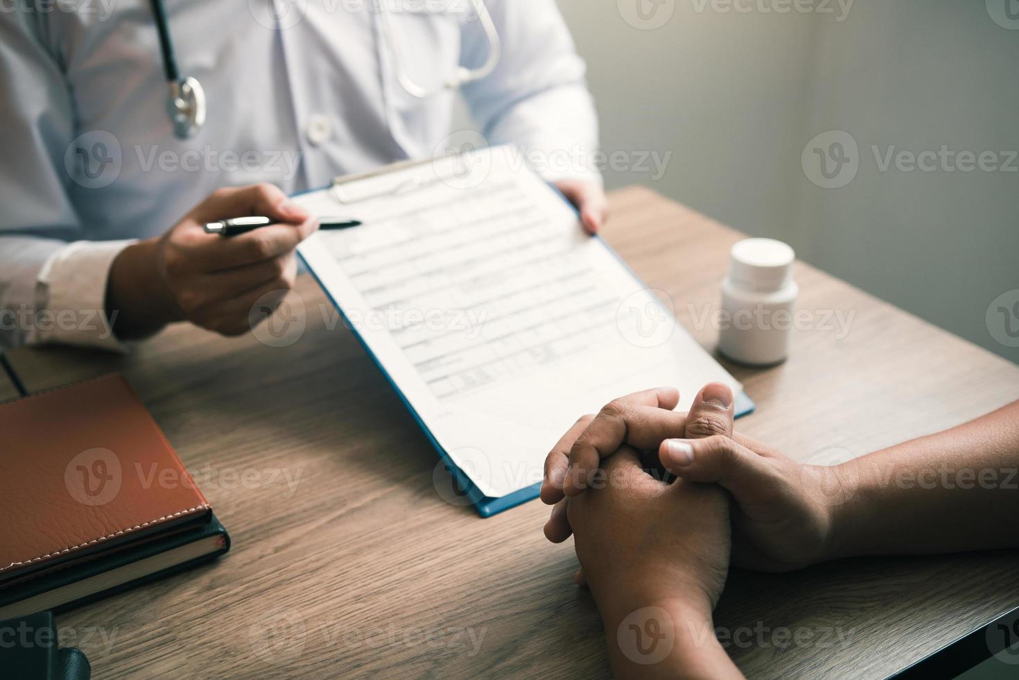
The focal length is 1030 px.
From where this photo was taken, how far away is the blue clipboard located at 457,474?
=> Estimated at 741 mm.
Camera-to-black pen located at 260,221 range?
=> The camera is 808 mm from the black pen located at 260,221.
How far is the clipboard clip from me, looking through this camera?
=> Around 908 mm.
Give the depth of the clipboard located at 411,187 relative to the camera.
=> Depth: 912 mm.
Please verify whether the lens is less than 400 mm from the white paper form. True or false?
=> False.
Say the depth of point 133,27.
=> 954 mm, roughly.
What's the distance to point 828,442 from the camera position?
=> Somewhere near 755 mm.
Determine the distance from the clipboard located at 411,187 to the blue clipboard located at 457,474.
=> It's about 293 mm.
